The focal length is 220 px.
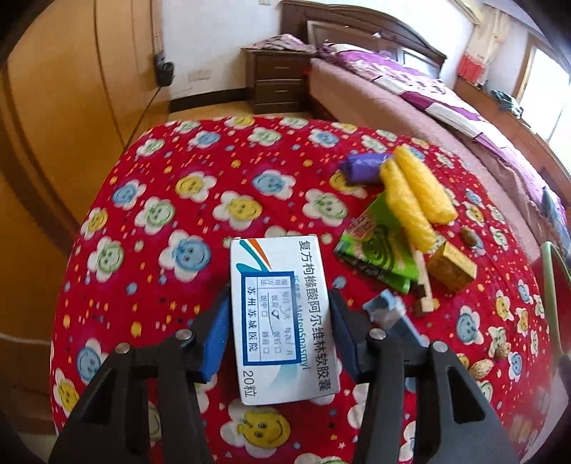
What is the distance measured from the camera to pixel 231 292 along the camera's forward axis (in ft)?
0.350

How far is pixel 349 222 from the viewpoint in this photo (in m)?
0.177

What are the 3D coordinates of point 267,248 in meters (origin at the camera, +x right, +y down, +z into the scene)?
(-0.009, 0.007, 0.122)

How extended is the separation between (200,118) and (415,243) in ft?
5.558

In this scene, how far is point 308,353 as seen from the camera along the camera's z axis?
0.092 meters

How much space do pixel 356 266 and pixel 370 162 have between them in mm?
111

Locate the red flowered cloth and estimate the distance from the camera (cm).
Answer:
(214, 171), 20.2 cm

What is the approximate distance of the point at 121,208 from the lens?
16.6 cm

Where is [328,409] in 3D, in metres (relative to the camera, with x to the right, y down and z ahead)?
(0.026, 0.100, 0.095)

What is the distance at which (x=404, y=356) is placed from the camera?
0.214ft

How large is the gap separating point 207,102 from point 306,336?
1.951 m

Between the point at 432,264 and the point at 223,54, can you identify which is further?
the point at 223,54

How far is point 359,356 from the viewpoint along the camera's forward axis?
0.068 meters

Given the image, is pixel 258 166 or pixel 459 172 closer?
pixel 258 166

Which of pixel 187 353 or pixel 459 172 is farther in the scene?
pixel 459 172

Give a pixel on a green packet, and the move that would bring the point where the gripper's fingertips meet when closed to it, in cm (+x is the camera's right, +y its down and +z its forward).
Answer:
(378,253), offset (7.1, -2.2, 2.1)

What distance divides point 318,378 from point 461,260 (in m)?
0.143

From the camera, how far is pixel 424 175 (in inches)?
6.43

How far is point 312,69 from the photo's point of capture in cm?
120.6
